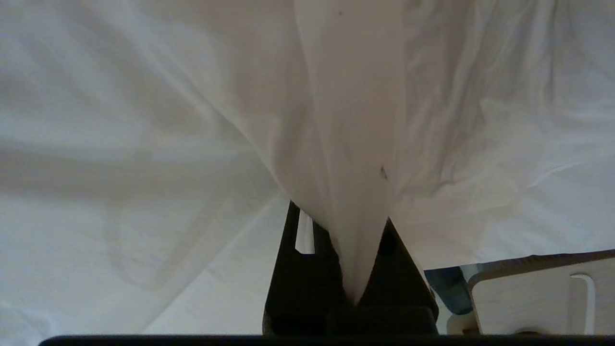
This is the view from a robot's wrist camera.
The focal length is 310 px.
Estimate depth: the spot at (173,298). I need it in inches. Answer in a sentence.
The distance between the lens and the spot at (173,298) is 15.4in.
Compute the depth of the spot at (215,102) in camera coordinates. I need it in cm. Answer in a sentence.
The depth of the spot at (215,102) is 27.6cm.
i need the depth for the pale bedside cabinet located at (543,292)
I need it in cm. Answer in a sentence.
The depth of the pale bedside cabinet located at (543,292) is 40.7cm.
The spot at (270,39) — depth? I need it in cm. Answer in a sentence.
The spot at (270,39) lies at roughly 24.7cm from the camera.
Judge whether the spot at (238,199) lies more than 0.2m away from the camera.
Yes.
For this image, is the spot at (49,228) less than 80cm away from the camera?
Yes.
